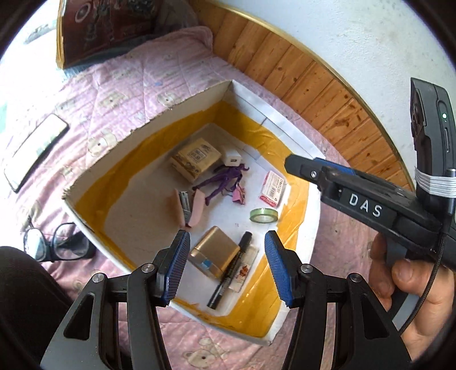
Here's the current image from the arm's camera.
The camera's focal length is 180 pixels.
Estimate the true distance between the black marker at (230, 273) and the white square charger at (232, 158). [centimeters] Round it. 19
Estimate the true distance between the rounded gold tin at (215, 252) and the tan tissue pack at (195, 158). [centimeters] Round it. 15
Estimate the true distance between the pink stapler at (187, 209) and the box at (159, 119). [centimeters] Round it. 13
